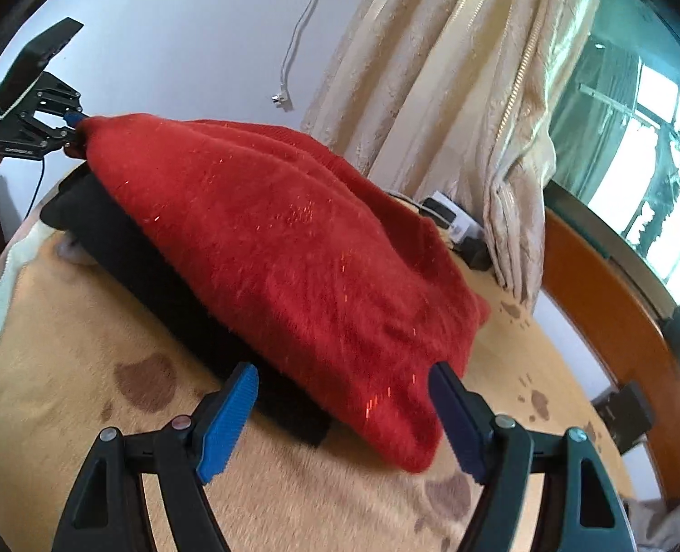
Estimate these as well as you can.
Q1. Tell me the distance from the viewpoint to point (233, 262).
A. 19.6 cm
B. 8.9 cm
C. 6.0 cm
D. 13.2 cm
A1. D.

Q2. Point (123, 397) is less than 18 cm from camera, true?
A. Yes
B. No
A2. A.

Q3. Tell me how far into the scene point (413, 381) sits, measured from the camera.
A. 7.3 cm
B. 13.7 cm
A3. B.

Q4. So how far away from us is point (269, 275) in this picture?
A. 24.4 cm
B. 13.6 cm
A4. B.

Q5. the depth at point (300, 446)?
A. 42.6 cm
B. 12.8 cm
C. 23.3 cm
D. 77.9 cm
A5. B.

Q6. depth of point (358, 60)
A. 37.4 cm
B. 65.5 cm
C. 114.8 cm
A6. B.

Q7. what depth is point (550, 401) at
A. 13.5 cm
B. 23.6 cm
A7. B.

